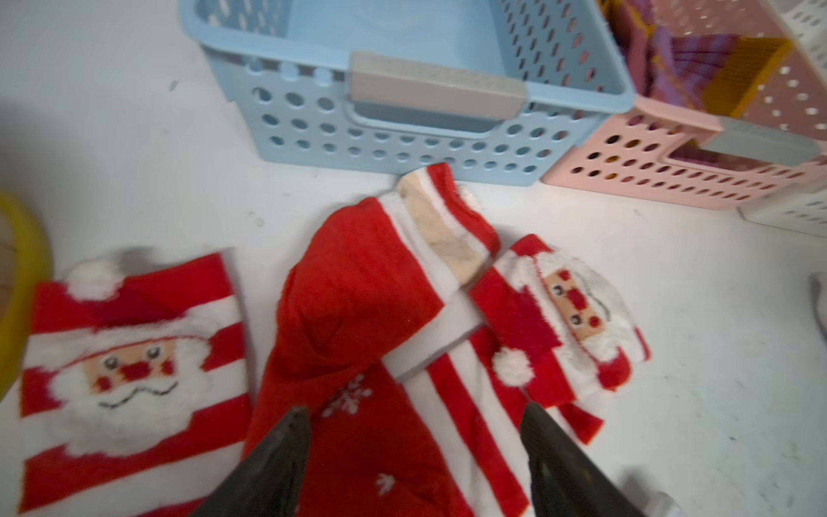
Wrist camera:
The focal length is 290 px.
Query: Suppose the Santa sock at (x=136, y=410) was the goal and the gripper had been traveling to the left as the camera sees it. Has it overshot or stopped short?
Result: Stopped short.
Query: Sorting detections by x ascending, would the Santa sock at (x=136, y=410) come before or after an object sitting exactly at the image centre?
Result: Before.
